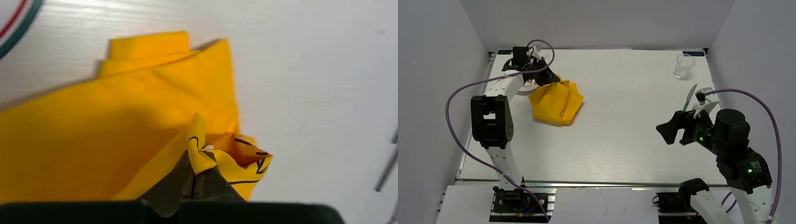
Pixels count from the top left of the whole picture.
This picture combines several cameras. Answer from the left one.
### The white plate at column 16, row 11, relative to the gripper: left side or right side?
left

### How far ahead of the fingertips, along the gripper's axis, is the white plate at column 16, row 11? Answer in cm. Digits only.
5.4

